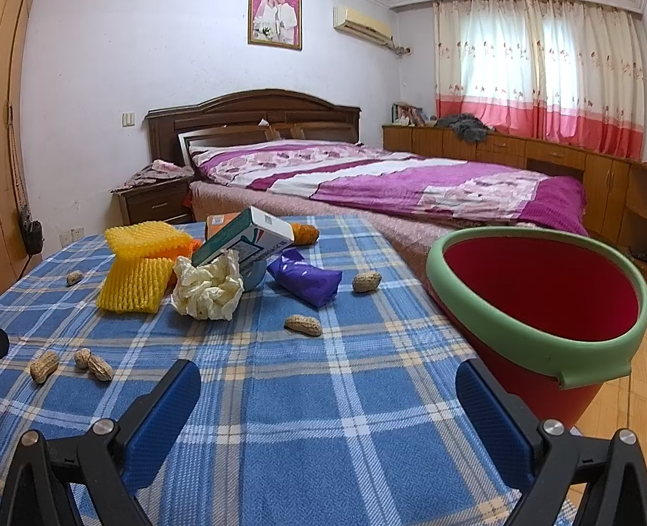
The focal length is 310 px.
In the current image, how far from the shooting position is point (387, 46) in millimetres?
3061

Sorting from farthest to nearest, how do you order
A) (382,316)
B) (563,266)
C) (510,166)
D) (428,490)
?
(510,166)
(563,266)
(382,316)
(428,490)

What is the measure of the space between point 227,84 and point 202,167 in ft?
2.581

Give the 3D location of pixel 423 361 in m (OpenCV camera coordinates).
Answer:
(0.066, 0.064, 0.189)

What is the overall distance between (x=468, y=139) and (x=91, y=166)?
126.05 inches

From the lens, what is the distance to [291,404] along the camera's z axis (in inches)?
6.31

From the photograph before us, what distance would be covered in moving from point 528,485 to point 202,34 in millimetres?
2607

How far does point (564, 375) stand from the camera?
15.5 cm

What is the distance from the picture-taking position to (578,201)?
47.08 inches

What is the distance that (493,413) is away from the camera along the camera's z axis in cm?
7.4

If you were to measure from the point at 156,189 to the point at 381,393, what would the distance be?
1802mm

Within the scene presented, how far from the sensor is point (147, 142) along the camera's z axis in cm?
173.5

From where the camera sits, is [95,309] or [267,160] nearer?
[95,309]

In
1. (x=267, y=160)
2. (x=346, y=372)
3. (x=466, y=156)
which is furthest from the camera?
(x=466, y=156)

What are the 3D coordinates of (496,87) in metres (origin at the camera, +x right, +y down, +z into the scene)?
(1.840, -1.908, 2.565)

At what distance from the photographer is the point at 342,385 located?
0.173 metres

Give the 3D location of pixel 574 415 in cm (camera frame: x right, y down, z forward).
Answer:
(21.4, 12.8, 17.4)

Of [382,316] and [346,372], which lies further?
[382,316]

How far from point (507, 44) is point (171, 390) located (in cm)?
374.8

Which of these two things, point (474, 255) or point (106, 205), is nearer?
point (474, 255)

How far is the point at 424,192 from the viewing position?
33.15 inches

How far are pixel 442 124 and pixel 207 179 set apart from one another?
249.5 centimetres

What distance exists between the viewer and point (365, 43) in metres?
2.827
